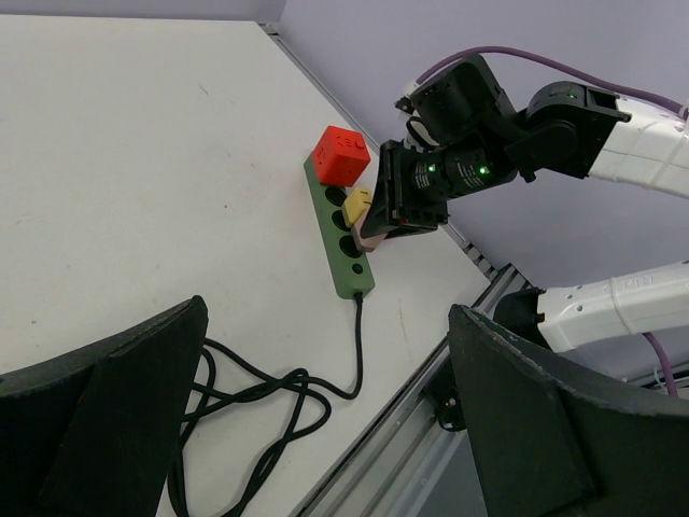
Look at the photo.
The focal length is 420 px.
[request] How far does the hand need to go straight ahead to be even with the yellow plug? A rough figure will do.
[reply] ~335 mm.
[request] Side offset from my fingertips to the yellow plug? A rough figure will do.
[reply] Right 21 mm.
